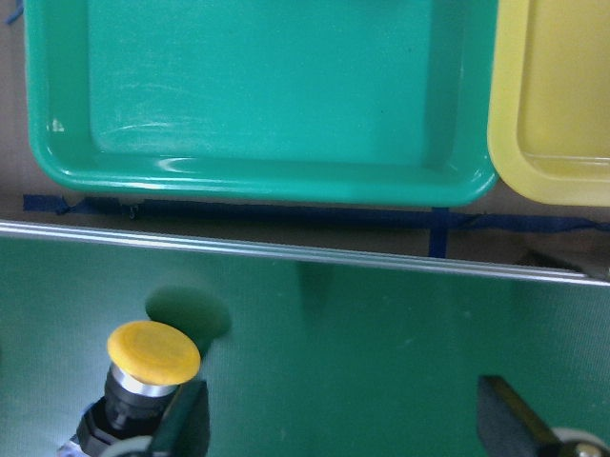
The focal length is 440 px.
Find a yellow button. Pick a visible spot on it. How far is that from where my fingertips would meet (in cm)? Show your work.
Where the fingertips would meet: at (339, 387), depth ≈ 16.0 cm
Yellow button: at (149, 349), depth ≈ 19.2 cm
Forward = object depth - fingertip depth = 19.2 - 16.0 = 3.2 cm
Right of the fingertips ≈ -8.0 cm
Down from the fingertips ≈ -0.5 cm
Straight-line distance = √(forward² + right² + down²) = √(3.2² + (-8.0)² + (-0.5)²) = 8.6 cm
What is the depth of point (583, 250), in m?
0.255
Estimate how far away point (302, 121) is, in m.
0.251
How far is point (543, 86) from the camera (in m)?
0.241
